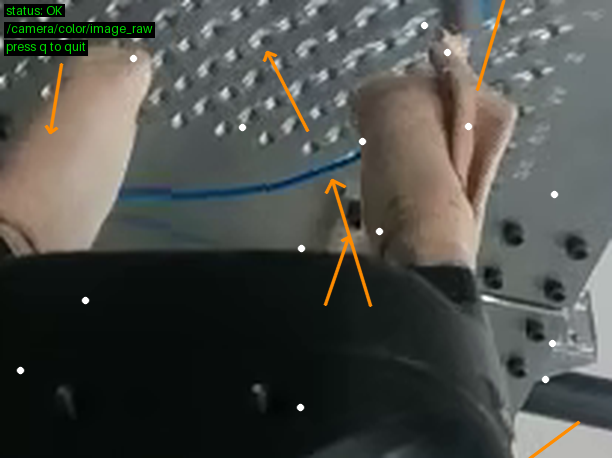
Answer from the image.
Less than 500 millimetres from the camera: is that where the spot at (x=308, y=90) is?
Yes.

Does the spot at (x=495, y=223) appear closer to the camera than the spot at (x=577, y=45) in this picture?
No.

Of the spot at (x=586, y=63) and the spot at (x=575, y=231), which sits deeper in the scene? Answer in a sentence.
Between the spot at (x=586, y=63) and the spot at (x=575, y=231), the one lying at greater depth is the spot at (x=575, y=231).

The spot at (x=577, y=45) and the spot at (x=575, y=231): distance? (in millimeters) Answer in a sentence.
Between the spot at (x=577, y=45) and the spot at (x=575, y=231), the distance is 100 millimetres.

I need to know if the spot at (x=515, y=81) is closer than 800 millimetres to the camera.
Yes.

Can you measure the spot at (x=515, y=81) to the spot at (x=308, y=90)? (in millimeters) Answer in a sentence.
In the real scene, the spot at (x=515, y=81) and the spot at (x=308, y=90) are separated by 86 millimetres, point to point.

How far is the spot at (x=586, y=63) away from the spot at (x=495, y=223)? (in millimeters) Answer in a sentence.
A string stretched from the spot at (x=586, y=63) to the spot at (x=495, y=223) would measure 92 millimetres.

